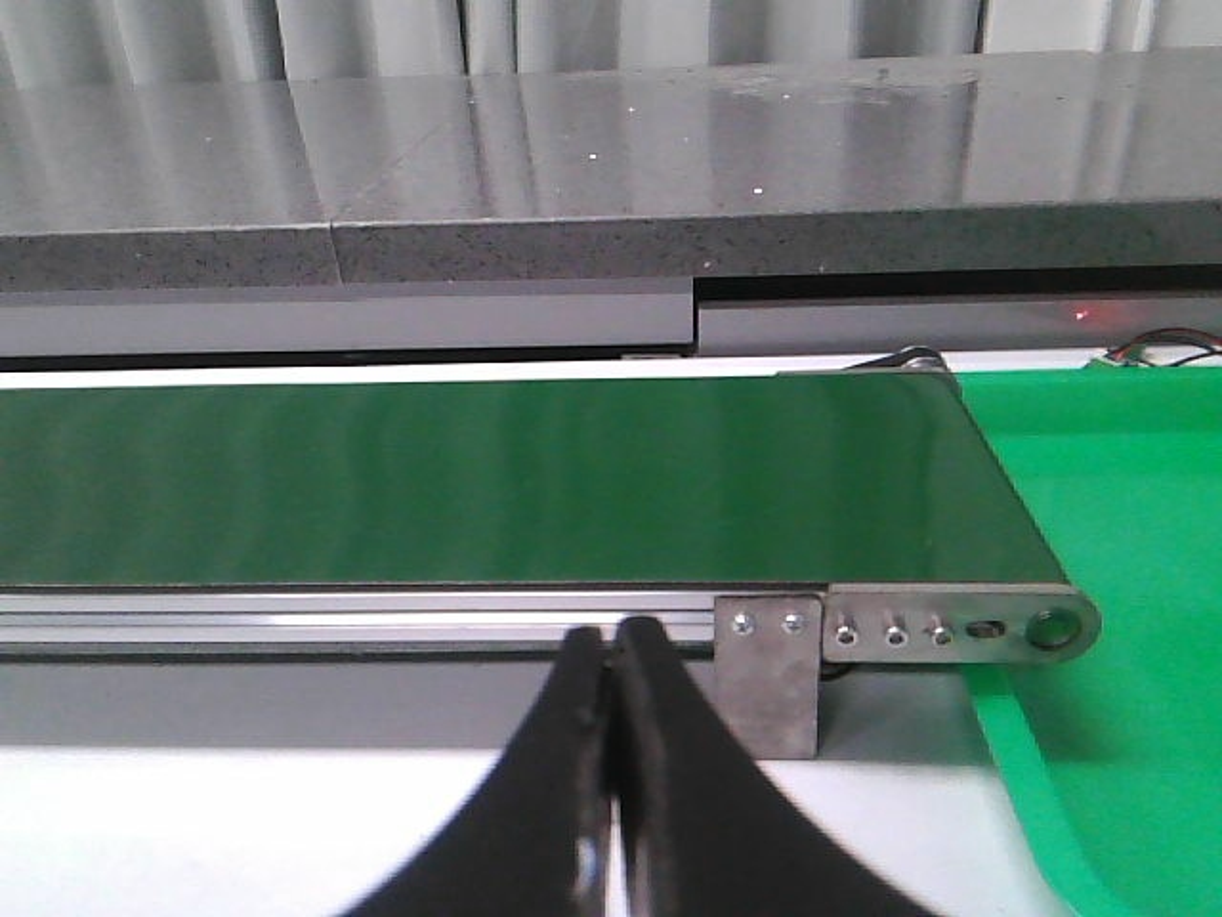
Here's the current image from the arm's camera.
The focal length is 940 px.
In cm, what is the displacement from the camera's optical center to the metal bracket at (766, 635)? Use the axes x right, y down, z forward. (5.1, 6.3, 29.7)
